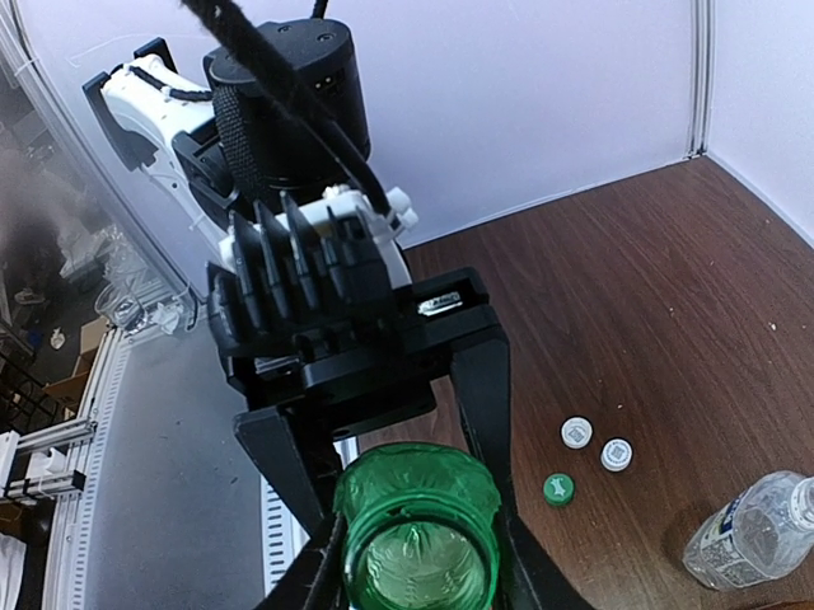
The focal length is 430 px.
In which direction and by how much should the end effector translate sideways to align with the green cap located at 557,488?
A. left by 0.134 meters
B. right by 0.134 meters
B.

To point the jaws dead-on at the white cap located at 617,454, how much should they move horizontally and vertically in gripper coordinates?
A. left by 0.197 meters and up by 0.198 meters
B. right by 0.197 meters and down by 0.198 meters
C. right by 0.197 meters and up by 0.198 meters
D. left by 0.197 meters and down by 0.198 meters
B.

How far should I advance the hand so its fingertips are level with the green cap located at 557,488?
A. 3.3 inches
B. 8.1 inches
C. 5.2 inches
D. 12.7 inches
B.

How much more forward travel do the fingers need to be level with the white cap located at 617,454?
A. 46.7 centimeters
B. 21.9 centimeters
B.

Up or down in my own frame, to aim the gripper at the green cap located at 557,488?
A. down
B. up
A.

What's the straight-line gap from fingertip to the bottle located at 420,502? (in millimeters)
17 millimeters

